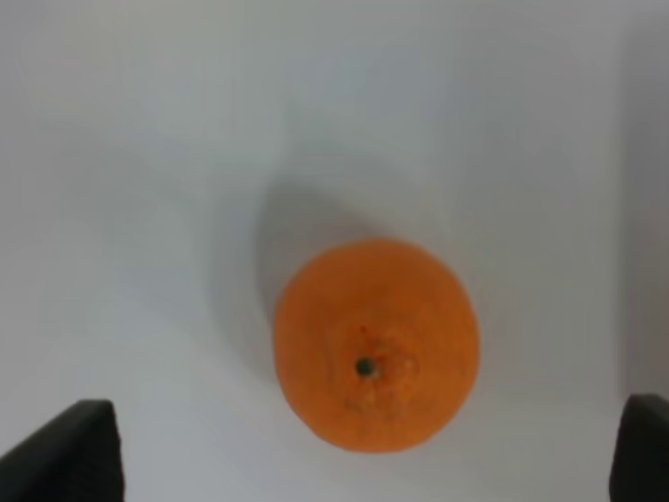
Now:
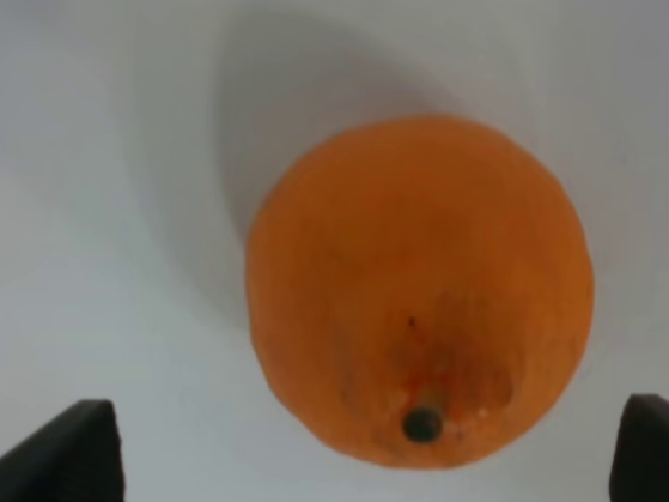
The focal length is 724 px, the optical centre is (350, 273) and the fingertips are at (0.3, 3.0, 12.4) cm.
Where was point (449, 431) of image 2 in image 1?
[385, 389]
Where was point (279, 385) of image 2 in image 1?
[291, 393]
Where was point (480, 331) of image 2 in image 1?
[400, 335]
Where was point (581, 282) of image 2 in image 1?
[464, 326]
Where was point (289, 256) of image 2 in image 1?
[299, 310]
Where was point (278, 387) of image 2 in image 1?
[290, 395]
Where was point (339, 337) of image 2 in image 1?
[326, 345]
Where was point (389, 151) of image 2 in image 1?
[354, 252]
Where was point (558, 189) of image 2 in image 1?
[451, 275]
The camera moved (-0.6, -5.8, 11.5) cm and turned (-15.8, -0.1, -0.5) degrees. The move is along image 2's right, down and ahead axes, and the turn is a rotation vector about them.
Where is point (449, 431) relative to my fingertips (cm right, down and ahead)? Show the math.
In image 1: (385, 389)
Lens distortion: small
Corrected for the turn = (385, 389) rotated by (15.8, 0.1, 0.5) degrees = (386, 188)
Parallax in y = 188 - 431 = -243 px
Pixels from centre = 188 - 273 = -85 px
Depth = (focal length * move down - pixels from centre * move ahead) / parallax = (724 * (-5.8) - (-85) * 11.5) / (-243) = (-4199.2 - (-977.5)) / (-243) = -3221.7 / (-243) = 13.3 cm
Right of the camera = (x - centre x) * depth / focal length = (449 - 350) * 13.3 / 724 = 1.8 cm
Down from the camera = (y - centre y) * depth / focal length = (431 - 273) * 13.3 / 724 = 2.9 cm
Offset = (right, down, depth) - fingertips = (1.8, 2.9, 13.3) - (0.3, 3.0, 12.4) = (1.5, -0.1, 0.9) cm
Between the fingers? maybe
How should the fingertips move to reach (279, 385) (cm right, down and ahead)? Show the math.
In image 1: (291, 393)
Lens distortion: small
Corrected for the turn = (291, 393) rotated by (15.8, 0.1, 0.5) degrees = (293, 191)
Parallax in y = 191 - 385 = -194 px
Pixels from centre = 191 - 273 = -82 px
Depth = (focal length * move down - pixels from centre * move ahead) / parallax = (724 * (-5.8) - (-82) * 11.5) / (-194) = (-4199.2 - (-943)) / (-194) = -3256.2 / (-194) = 16.8 cm
Right of the camera = (x - centre x) * depth / focal length = (279 - 350) * 16.8 / 724 = -1.6 cm
Down from the camera = (y - centre y) * depth / focal length = (385 - 273) * 16.8 / 724 = 2.6 cm
Offset = (right, down, depth) - fingertips = (-1.6, 2.6, 16.8) - (0.3, 3.0, 12.4) = (-1.9, -0.4, 4.4) cm
Between the fingers? no
